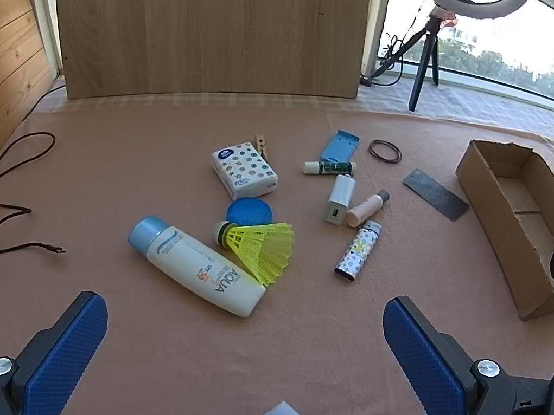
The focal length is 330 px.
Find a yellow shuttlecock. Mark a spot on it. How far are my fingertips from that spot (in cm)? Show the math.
Where the fingertips would meet: at (245, 283), depth ≈ 13.1 cm
Yellow shuttlecock: at (261, 248), depth ≈ 30.5 cm
Ahead = object depth - fingertip depth = 30.5 - 13.1 = 17.4 cm
Right of the fingertips ≈ 1.4 cm
Down from the fingertips ≈ 1.3 cm
Straight-line distance = sqrt(ahead^2 + right^2 + down^2) = sqrt(17.4^2 + 1.4^2 + 1.3^2) = 17.5 cm
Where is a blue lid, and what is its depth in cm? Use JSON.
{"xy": [248, 212], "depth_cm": 36.9}
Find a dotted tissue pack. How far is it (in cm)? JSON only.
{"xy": [244, 170], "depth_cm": 39.4}
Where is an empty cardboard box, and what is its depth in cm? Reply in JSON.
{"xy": [516, 218], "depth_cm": 30.2}
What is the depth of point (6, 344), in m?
0.252
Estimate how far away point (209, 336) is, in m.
0.283
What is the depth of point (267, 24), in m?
0.512
